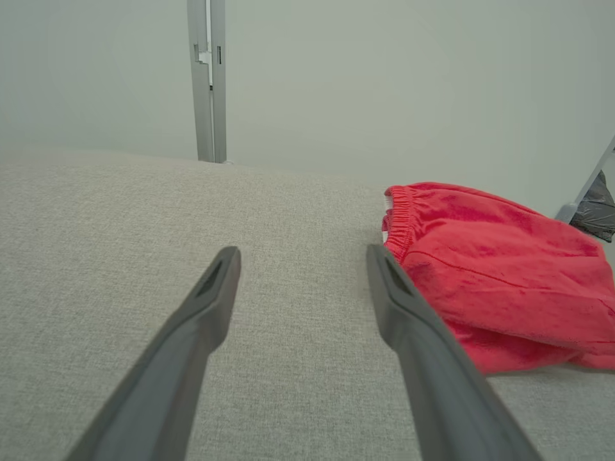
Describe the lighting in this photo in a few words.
Even, soft and fairly dim.

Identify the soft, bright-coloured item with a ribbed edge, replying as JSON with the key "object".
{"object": "folded garment"}

distance camera the point at (478, 134)
Answer in cm. Leave out the unit.
77.9

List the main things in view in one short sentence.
A red piece of clothing lies on a grey surface, with two gripper fingers in front, a pale wall behind, a metal upright and something dark at the right edge.

Which sits in front relative to the camera, the point at (278, 46) or the point at (155, 183)?
point at (155, 183)

If I'm looking through this camera, how far away is the spot seen at (496, 282) (cm)? Leave out the unit.
22.4

How far is the point at (475, 67) from where the picture was taken (cm)? Leave out the unit.
69.8

